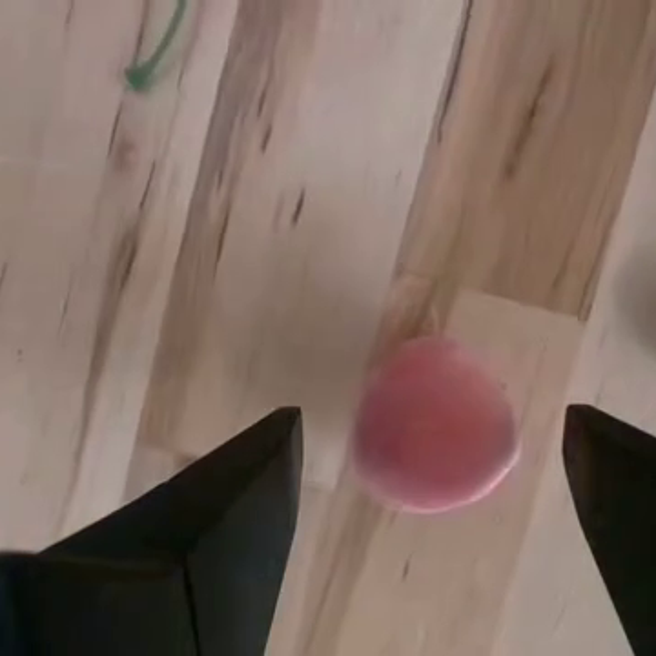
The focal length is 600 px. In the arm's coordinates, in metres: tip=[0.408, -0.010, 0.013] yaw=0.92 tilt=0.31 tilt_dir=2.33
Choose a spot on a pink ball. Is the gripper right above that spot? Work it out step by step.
Pink ball: pixel (436, 447)
Going straight down, the gripper lands at: (428, 421)
Error right in the picture ≈ 0.001 m
Error up in the picture ≈ -0.004 m
Picture right, in the arm's axes = (cos(yaw), sin(yaw)) = (cos(0.92), sin(0.92)) = (0.606, 0.796)
Picture up, in the arm's axes = (-sin(yaw), cos(yaw)) = (-0.796, 0.606)
Move = error right · picture right + error up · picture up = 0.001 · (0.606, 0.796) + (-0.004) · (-0.796, 0.606) = (0.004, -0.002) m
Target = tip + move = (0.408, -0.010) + (0.004, -0.002) = (0.412, -0.012) m
Distance to move = √(0.004² + (-0.002)²) = 0.004 m
Lined up (within 0.02 m)? 0.004 < 0.02, so yes
